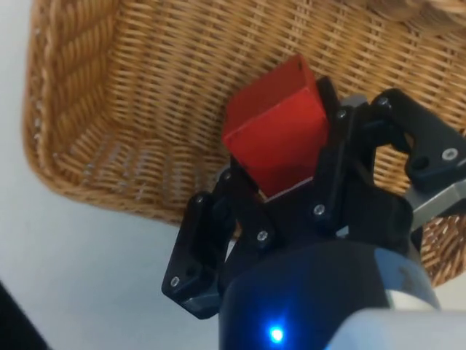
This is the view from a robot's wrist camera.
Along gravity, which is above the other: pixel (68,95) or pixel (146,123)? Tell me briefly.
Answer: It's pixel (68,95).
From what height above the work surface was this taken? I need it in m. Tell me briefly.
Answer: It's 0.283 m up.
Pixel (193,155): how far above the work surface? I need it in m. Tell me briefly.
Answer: It's 0.022 m up.
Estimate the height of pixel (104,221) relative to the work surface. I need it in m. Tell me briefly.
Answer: It's 0.000 m up.
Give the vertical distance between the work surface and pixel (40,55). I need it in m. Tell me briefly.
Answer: Its height is 0.066 m.
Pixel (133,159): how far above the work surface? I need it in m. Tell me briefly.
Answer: Its height is 0.036 m.
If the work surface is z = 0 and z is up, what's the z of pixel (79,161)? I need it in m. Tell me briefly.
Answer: It's 0.052 m up.
